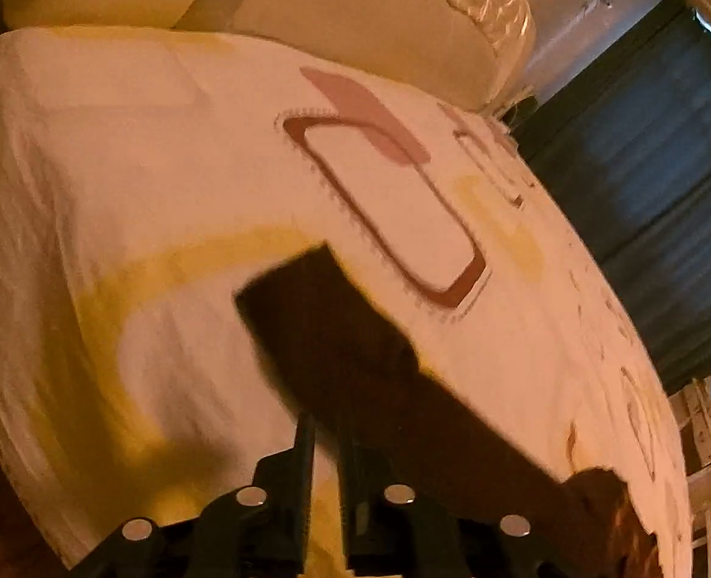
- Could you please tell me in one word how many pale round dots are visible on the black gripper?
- Four
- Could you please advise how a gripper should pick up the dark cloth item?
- Pinch a fold or edge of the dark fabric gently and lift it slowly, without catching the sheet beneath.
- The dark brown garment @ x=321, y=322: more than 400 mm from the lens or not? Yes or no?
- no
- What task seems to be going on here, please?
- The gripper seems to be reaching for a dark piece of fabric lying on a patterned bed sheet, perhaps to pick it up or fold it.
